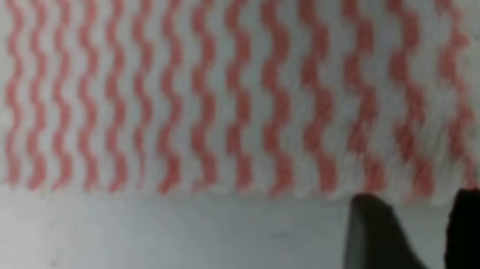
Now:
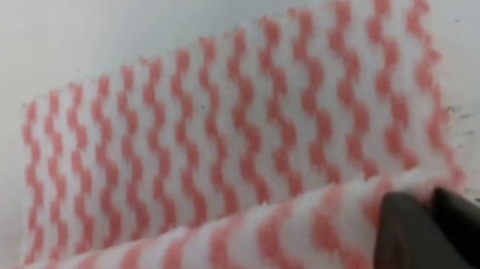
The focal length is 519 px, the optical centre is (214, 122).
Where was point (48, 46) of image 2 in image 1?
out of view
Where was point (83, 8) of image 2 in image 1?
out of view
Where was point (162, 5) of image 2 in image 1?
out of view
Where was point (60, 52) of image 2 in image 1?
out of view
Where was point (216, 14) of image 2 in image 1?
out of view
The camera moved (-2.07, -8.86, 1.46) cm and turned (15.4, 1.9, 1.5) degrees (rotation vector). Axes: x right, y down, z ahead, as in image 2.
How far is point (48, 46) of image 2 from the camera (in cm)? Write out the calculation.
Same point in image 1: out of view, so can't triangulate
Depth by eye ≈ 27.5 cm
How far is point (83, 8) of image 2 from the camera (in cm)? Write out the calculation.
Same point in image 1: out of view, so can't triangulate
Depth by eye ≈ 27.1 cm
